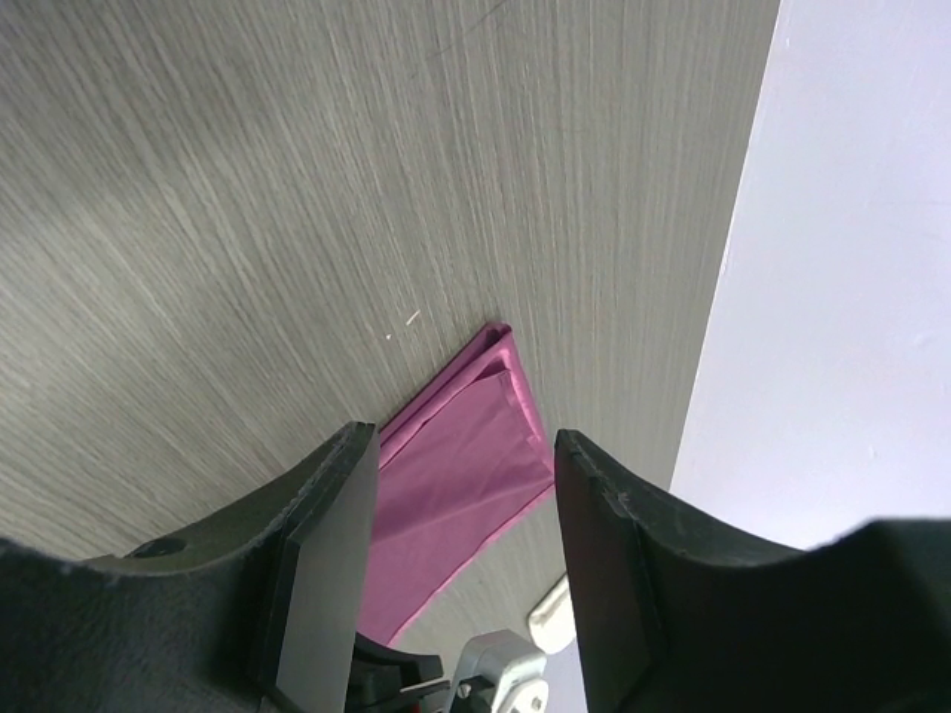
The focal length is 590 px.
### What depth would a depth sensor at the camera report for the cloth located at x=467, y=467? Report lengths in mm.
454 mm.

